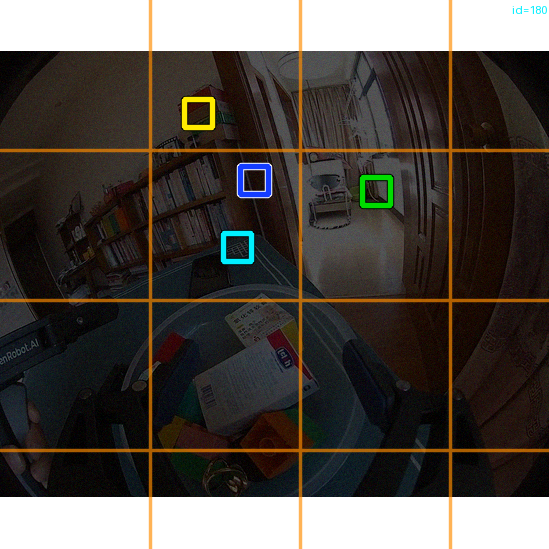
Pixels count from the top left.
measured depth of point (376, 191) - 3621 millimetres.
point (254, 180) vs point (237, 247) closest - Point (237, 247).
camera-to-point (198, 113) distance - 742 millimetres.
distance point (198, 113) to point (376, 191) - 3976 millimetres.
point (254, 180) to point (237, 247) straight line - 758 millimetres.
